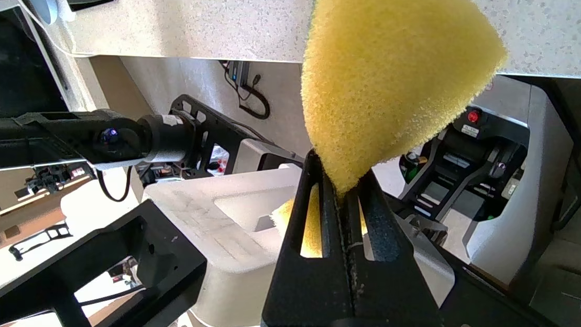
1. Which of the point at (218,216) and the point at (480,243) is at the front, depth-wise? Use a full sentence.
Weighing the point at (218,216) against the point at (480,243) for camera distance, the nearer is the point at (218,216).
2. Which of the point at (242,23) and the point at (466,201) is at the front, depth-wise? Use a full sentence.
Weighing the point at (242,23) against the point at (466,201) for camera distance, the nearer is the point at (242,23).
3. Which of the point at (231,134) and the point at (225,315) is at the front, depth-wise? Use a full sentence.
Weighing the point at (231,134) against the point at (225,315) for camera distance, the nearer is the point at (225,315).
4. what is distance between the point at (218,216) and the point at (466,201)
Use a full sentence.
The point at (466,201) lies at a distance from the point at (218,216) of about 1001 millimetres.
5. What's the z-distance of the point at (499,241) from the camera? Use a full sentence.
The point at (499,241) lies at roughly 917 millimetres from the camera.
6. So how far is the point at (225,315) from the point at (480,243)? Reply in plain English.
Straight-line distance, the point at (225,315) to the point at (480,243): 935 millimetres.
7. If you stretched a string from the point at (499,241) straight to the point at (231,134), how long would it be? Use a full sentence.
The distance of the point at (499,241) from the point at (231,134) is about 811 millimetres.
